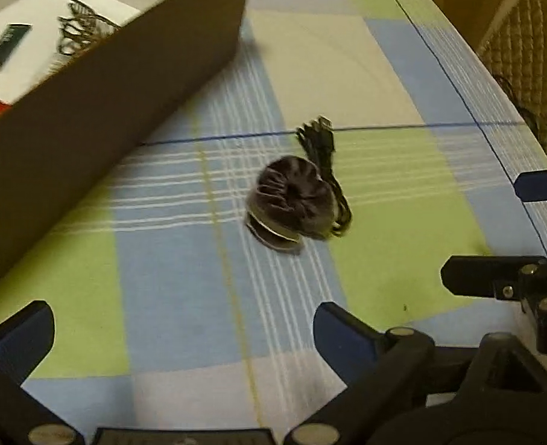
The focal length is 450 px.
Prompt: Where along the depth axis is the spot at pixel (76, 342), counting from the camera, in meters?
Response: 0.242 m.

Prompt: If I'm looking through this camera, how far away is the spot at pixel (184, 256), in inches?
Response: Roughly 11.4 in.

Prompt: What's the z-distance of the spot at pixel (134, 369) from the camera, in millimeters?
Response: The spot at pixel (134, 369) sits about 244 mm away.

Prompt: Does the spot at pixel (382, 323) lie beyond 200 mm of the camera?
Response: Yes.

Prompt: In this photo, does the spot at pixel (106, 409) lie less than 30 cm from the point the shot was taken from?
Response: Yes.

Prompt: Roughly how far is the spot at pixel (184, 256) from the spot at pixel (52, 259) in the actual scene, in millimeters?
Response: Around 87 mm, point to point.

